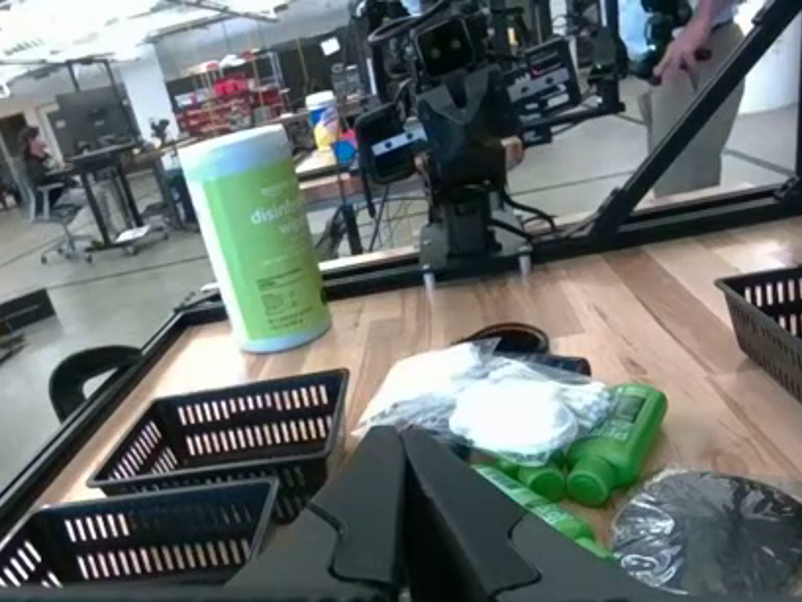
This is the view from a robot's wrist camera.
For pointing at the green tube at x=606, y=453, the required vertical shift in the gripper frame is down.
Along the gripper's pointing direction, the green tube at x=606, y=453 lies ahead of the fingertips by 21.6 centimetres.
